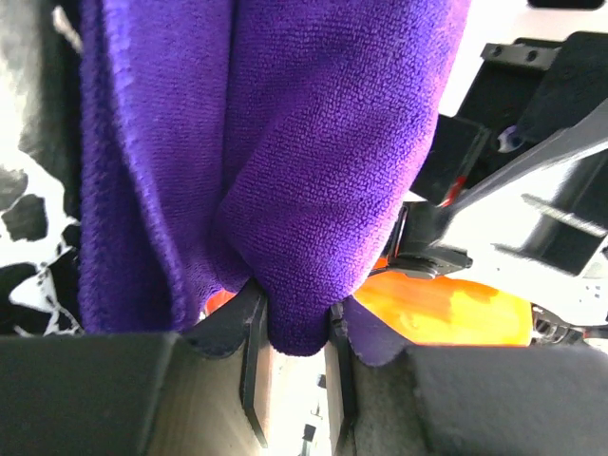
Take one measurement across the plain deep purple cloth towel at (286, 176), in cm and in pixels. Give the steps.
Real size ≈ 8.4 cm
Edge pixels: (83, 175), (413, 177)
Size in the image = √((413 − 83)² + (177 − 175)²) = 330 px
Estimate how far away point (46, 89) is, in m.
0.072
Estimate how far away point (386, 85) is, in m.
0.095
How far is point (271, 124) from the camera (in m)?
0.104
